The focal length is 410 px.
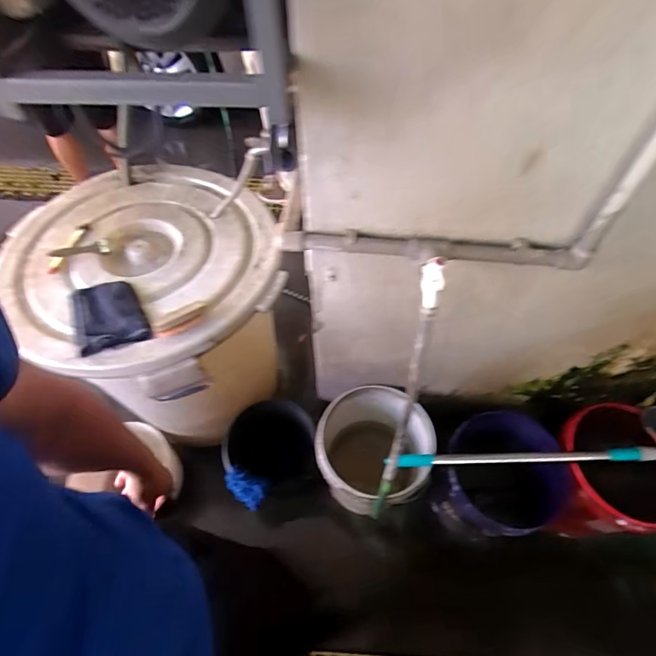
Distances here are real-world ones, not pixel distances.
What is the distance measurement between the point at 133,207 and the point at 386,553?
1244mm

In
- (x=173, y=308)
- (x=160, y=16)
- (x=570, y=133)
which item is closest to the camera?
(x=160, y=16)

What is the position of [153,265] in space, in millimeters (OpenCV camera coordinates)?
(-393, -142, 940)

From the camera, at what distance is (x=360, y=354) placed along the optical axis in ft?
3.40

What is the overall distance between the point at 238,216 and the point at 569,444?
1.08 m

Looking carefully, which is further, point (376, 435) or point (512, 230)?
point (376, 435)

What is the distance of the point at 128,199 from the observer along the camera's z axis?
3.409 feet

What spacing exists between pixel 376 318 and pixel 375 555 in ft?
2.74

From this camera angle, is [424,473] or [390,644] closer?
[424,473]

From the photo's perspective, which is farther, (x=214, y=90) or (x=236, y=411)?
(x=236, y=411)

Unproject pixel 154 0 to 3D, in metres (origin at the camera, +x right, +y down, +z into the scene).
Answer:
(-0.162, -0.307, 0.386)

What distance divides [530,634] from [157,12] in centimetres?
153.2

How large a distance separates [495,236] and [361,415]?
0.70 m

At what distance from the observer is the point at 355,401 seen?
1.20 meters

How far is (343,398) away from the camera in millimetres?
1194

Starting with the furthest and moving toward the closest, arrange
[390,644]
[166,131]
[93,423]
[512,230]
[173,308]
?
[166,131] → [390,644] → [173,308] → [512,230] → [93,423]

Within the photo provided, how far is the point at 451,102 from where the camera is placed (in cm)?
53.4

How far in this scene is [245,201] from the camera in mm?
1027

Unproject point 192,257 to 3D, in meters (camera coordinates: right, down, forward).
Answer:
(-0.307, -0.161, 0.942)

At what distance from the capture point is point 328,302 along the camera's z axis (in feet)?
2.93

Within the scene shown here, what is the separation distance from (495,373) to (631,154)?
657mm

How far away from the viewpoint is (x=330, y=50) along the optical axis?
0.54 m

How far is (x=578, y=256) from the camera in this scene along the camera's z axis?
26.37 inches
